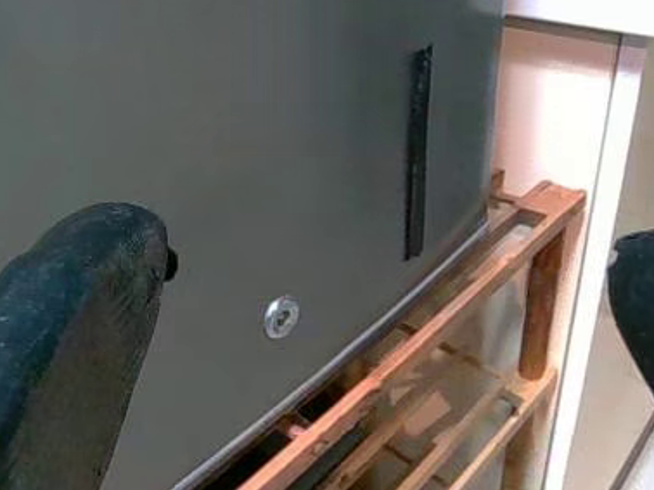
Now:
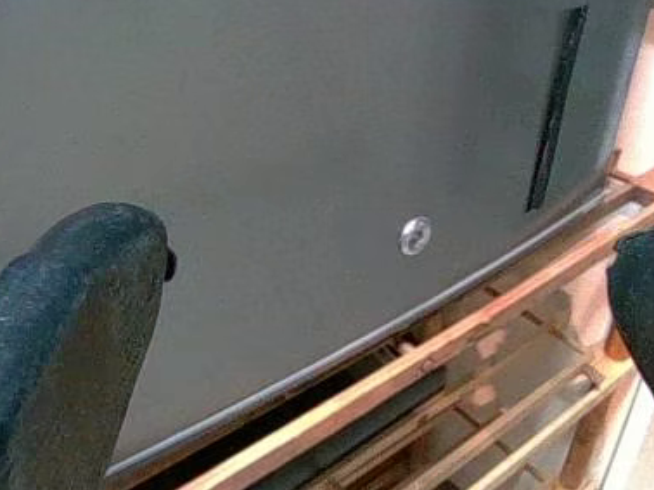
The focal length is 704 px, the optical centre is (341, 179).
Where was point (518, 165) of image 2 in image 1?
[389, 214]
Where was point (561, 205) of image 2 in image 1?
[444, 244]
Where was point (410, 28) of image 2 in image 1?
[236, 101]
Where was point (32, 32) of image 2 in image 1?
out of view
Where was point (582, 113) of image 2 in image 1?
[449, 149]
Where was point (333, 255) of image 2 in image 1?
[193, 353]
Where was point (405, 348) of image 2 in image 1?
[297, 429]
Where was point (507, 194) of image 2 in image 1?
[384, 246]
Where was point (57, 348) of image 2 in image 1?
on the gripper
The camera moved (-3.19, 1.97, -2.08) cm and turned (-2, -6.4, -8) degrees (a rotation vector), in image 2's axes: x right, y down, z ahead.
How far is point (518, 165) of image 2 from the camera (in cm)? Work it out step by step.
Match in image 1: (389, 214)
Lens distortion: small
Corrected for the turn = (389, 214) rotated by (2, 6.4, 8) degrees = (465, 202)
Disparity in x = 465 − 518 = -53 px
Pixels from centre = 465 − 341 = 124 px
Depth = (focal length × move right − pixels from centre × move ahead) ÷ disparity = (704 × (-3.19) − 124 × (-2.08)) ÷ (-53) = (-2245.76 − (-257.92)) ÷ (-53) = -1987.84 ÷ (-53) = 37.5 cm
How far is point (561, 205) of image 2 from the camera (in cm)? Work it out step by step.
Match in image 1: (444, 244)
Lens distortion: small
Corrected for the turn = (444, 244) rotated by (2, 6.4, 8) degrees = (517, 240)
Disparity in x = 517 − 561 = -44 px
Pixels from centre = 517 − 341 = 176 px
Depth = (focal length × move right − pixels from centre × move ahead) ÷ disparity = (704 × (-3.19) − 176 × (-2.08)) ÷ (-44) = (-2245.76 − (-366.08)) ÷ (-44) = -1879.68 ÷ (-44) = 42.7 cm
